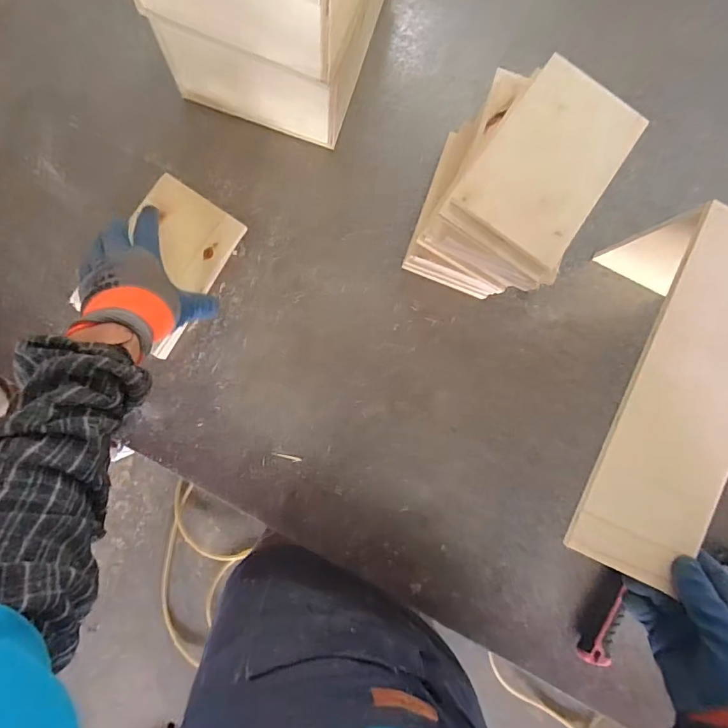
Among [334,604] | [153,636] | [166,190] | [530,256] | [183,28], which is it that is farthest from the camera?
[153,636]

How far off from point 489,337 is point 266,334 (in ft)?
0.947

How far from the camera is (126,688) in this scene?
3.900ft

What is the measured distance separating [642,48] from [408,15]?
333mm

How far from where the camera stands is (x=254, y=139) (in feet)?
1.938

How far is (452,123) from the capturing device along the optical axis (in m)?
0.603

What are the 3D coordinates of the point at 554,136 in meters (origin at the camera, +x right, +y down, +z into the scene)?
(0.183, -0.219, 0.431)

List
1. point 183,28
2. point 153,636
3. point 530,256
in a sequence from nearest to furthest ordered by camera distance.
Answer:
point 530,256
point 183,28
point 153,636

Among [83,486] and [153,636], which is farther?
[153,636]

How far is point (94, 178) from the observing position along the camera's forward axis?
55.4cm

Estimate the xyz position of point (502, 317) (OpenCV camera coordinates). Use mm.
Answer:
(182, -62, 591)

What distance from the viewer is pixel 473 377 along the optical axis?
0.581 m

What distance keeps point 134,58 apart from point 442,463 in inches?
25.70

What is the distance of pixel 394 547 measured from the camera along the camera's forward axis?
0.561 meters

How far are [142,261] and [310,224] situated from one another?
213 millimetres

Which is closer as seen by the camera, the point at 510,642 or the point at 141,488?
the point at 510,642

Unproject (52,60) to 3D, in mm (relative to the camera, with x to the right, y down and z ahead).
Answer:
(-395, -385, 569)

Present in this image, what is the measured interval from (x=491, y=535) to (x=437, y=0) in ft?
2.391

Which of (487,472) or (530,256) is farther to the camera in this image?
(487,472)

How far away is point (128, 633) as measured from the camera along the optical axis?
1.220 m

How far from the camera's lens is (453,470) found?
1.837 ft

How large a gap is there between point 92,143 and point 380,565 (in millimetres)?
639

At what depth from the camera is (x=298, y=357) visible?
56.7 cm
